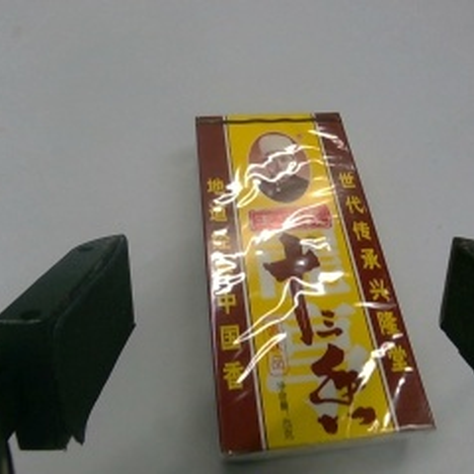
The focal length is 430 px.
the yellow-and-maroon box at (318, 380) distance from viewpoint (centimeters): 11.9
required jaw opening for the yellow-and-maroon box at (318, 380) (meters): 0.057
